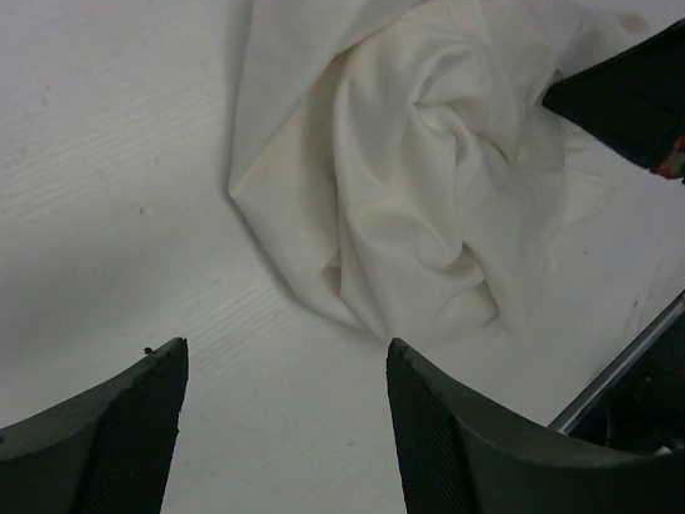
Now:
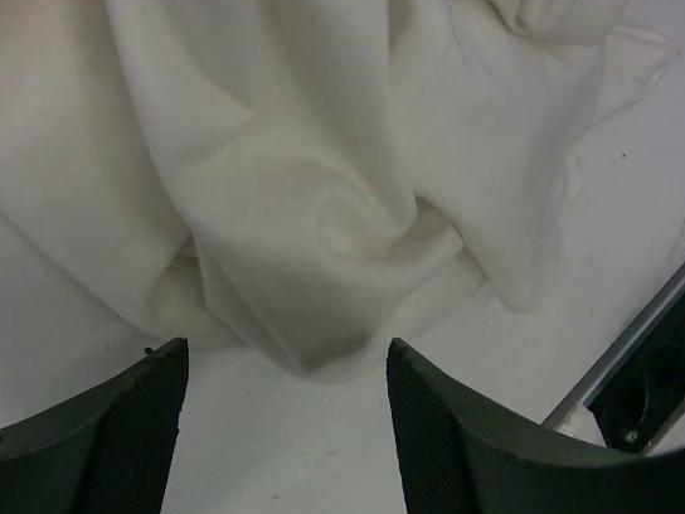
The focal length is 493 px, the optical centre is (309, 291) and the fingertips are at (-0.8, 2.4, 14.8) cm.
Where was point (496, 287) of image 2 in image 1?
[503, 319]
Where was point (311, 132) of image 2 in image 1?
[413, 204]
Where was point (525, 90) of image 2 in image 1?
[519, 196]
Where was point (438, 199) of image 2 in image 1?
[473, 246]
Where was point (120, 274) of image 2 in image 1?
[301, 267]
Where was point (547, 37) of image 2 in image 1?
[530, 172]
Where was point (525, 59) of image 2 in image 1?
[519, 181]
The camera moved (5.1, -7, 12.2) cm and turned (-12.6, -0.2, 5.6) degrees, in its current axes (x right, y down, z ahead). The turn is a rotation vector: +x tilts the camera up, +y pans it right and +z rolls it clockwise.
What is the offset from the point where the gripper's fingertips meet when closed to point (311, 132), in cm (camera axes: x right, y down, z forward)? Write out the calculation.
Same point in image 1: (413, 204)
Lens distortion: small
With the camera's turn undone = (413, 204) rotated by (12.6, 0.2, -5.6) degrees = (407, 75)
Disparity in x = 407 - 311 = 96 px
Pixels from centre = 407 - 309 = 98 px
Depth = (focal length * move right - pixels from centre * move ahead) / disparity = (493 * 5.1 - 98 * 12.2) / 96 = (2514.3 - 1195.6) / 96 = 1318.7 / 96 = 13.7 cm
Right of the camera = (x - centre x) * depth / focal length = (311 - 309) * 13.7 / 493 = 0.1 cm
Down from the camera = (y - centre y) * depth / focal length = (132 - 291) * 13.7 / 493 = -4.4 cm
From the fingertips = (right, down, depth) - fingertips = (0.1, -4.4, 13.7) - (-0.8, 2.4, 14.8) = (0.9, -6.8, -1.1) cm
Is that point where the fingertips would close? no
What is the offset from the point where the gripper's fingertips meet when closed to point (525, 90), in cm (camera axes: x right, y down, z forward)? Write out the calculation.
Same point in image 1: (519, 196)
Lens distortion: small
With the camera's turn undone = (519, 196) rotated by (12.6, 0.2, -5.6) degrees = (520, 54)
Disparity in y = 54 - 90 = -36 px
Pixels from centre = 54 - 291 = -237 px
Depth = (focal length * move down - pixels from centre * move ahead) / disparity = (493 * (-7) - (-237) * 12.2) / (-36) = (-3451 - (-2891.4)) / (-36) = -559.6 / (-36) = 15.5 cm
Right of the camera = (x - centre x) * depth / focal length = (525 - 309) * 15.5 / 493 = 6.8 cm
Down from the camera = (y - centre y) * depth / focal length = (90 - 291) * 15.5 / 493 = -6.3 cm
From the fingertips = (right, down, depth) - fingertips = (6.8, -6.3, 15.5) - (-0.8, 2.4, 14.8) = (7.6, -8.7, 0.7) cm
Is that point where the fingertips would close? no
